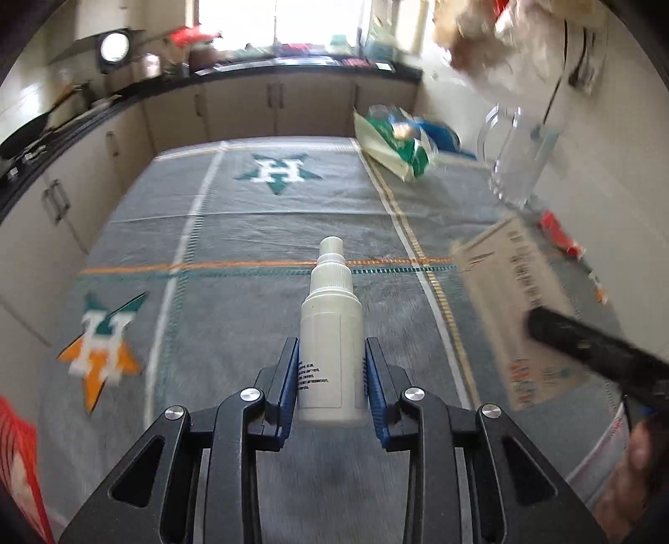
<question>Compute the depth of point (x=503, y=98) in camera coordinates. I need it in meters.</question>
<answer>0.508</answer>
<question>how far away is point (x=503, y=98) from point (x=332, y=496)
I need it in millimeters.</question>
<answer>941</answer>
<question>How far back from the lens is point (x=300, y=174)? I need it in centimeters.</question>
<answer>30.2</answer>
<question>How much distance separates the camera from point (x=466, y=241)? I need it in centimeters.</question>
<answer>25.3</answer>
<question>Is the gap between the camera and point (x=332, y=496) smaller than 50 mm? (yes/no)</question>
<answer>No</answer>
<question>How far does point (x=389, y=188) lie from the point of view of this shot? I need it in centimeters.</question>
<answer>30.0</answer>
